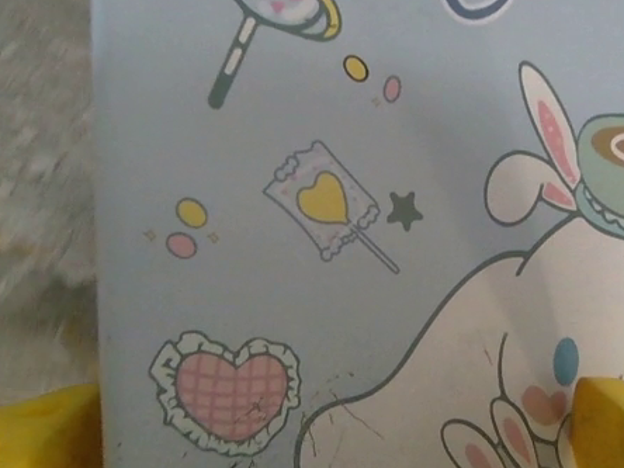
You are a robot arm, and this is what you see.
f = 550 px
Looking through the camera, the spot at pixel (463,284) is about 8 centimetres away.
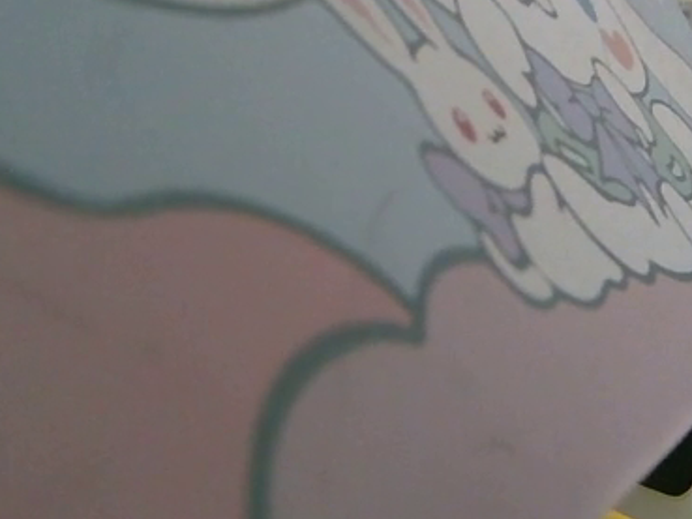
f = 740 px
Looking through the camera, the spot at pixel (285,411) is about 5 centimetres away.
